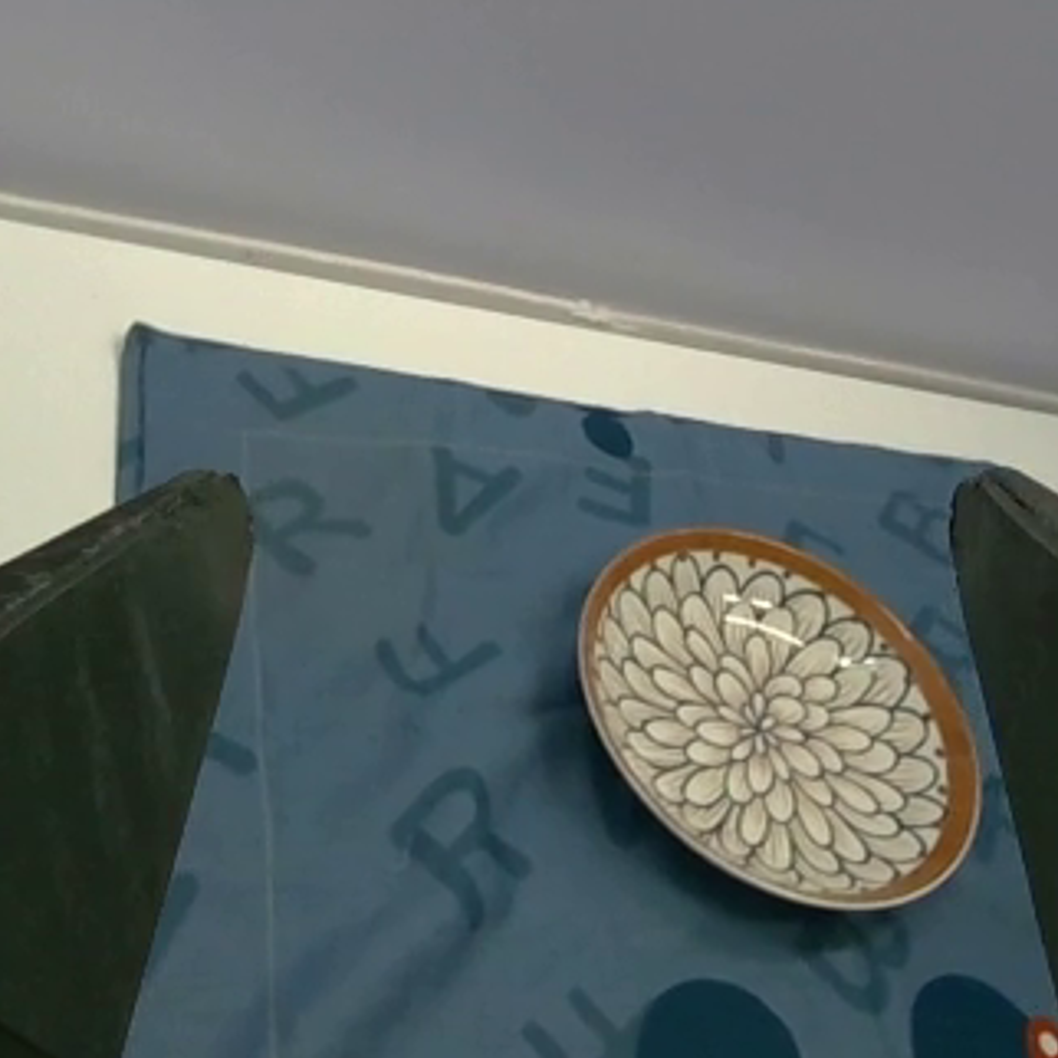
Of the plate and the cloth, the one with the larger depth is the plate.
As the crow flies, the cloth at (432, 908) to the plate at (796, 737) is 20.5 cm.
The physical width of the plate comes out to 20.6 cm.
